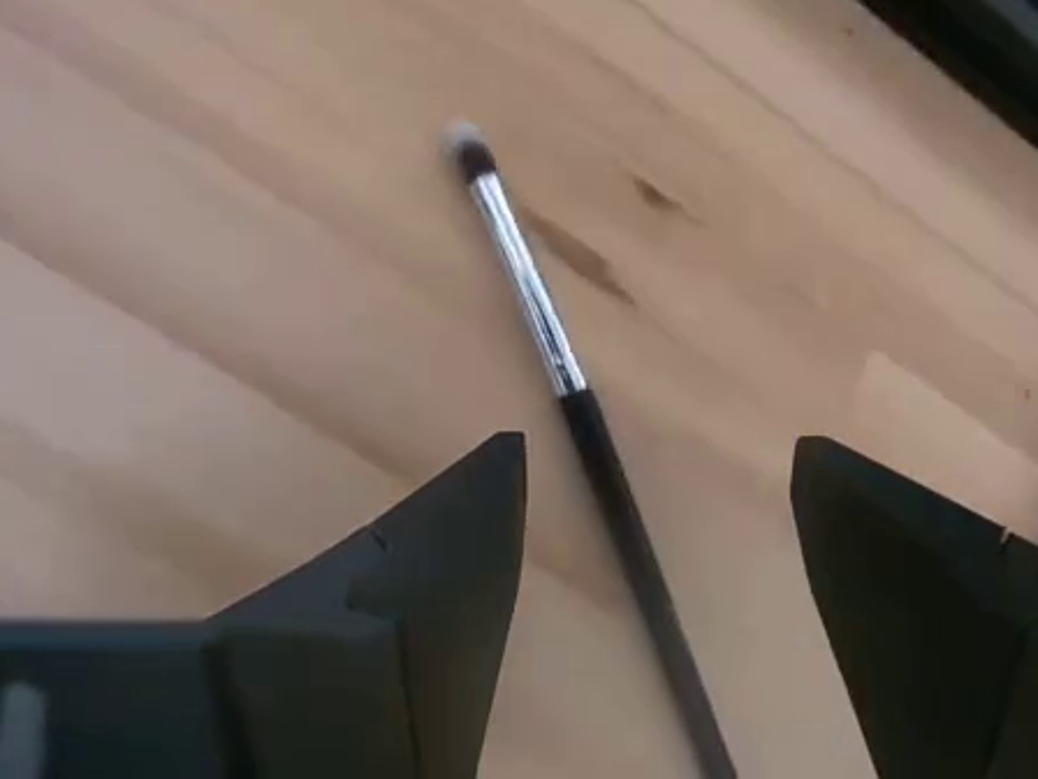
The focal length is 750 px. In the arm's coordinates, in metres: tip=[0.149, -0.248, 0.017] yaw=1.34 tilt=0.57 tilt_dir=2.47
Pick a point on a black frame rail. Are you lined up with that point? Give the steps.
Black frame rail: at (985, 3)
Where the gripper would land: (618, 490)
Offset right in the picture ≈ 0.072 m
Offset up in the picture ≈ 0.098 m
Picture right, in the arm's axes = (cos(yaw), sin(yaw)) = (cos(1.34), sin(1.34)) = (0.229, 0.973)
Picture up, in the arm's axes = (-sin(yaw), cos(yaw)) = (-0.973, 0.229)
Move = offset right × picture right + offset up × picture up = 0.072 × (0.229, 0.973) + 0.098 × (-0.973, 0.229) = (-0.079, 0.092) m
Target = tip + move = (0.149, -0.248) + (-0.079, 0.092) = (0.070, -0.156) m
Length of the move = √((-0.079)² + 0.092²) = 0.121 m
Lined up (within 0.02 m)? 0.121 ≥ 0.02, so no
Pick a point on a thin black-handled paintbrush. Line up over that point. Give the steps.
Thin black-handled paintbrush: at (471, 154)
Where the gripper would land: (618, 490)
Offset right in the picture ≈ -0.029 m
Offset up in the picture ≈ 0.059 m
Picture right, in the arm's axes = (cos(yaw), sin(yaw)) = (cos(1.34), sin(1.34)) = (0.229, 0.973)
Picture up, in the arm's axes = (-sin(yaw), cos(yaw)) = (-0.973, 0.229)
Move = offset right × picture right + offset up × picture up = -0.029 × (0.229, 0.973) + 0.059 × (-0.973, 0.229) = (-0.064, -0.015) m
Target = tip + move = (0.149, -0.248) + (-0.064, -0.015) = (0.085, -0.263) m
Length of the move = √((-0.064)² + (-0.015)²) = 0.066 m
Lined up already (within 0.02 m)? 0.066 ≥ 0.02, so no
